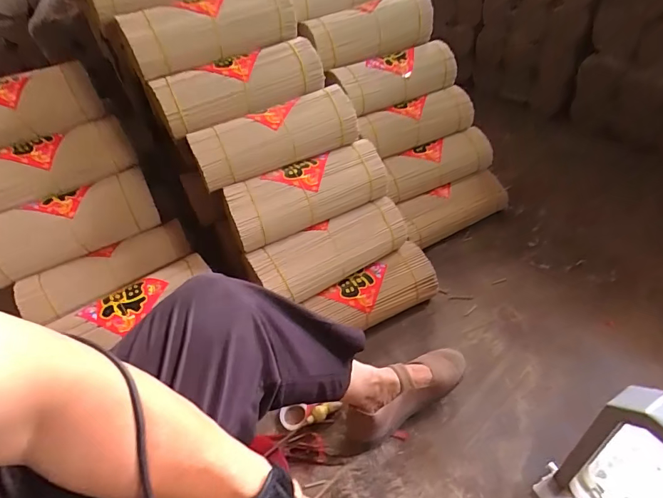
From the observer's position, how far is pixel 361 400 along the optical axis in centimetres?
62.0

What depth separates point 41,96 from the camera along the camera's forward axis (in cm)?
79.7

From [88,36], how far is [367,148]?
1444 mm

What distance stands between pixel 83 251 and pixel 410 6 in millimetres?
945

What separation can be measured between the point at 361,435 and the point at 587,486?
0.340 m

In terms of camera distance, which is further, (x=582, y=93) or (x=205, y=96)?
(x=582, y=93)

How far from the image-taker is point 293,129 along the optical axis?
2.528 ft

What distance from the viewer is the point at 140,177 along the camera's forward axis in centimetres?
82.0

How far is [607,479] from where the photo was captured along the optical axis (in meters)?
0.436

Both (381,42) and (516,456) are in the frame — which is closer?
(516,456)

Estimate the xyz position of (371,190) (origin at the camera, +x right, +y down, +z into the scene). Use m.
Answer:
(0.080, -0.118, 0.796)

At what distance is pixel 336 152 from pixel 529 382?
0.567 metres

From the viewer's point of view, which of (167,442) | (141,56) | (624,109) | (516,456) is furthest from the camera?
(624,109)

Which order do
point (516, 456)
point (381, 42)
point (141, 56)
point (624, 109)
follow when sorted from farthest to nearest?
point (624, 109) > point (381, 42) > point (141, 56) > point (516, 456)

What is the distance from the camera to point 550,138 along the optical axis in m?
1.355

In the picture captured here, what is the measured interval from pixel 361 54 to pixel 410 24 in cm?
15.9

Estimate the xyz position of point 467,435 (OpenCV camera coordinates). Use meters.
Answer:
(0.227, 0.311, 0.660)

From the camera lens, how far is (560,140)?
53.22 inches

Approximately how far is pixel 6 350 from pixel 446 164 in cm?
98.0

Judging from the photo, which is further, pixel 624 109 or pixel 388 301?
pixel 624 109

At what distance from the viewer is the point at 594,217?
42.15 inches

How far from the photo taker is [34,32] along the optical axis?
172.7 cm

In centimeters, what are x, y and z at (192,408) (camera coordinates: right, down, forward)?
(-10.6, 12.2, 30.2)
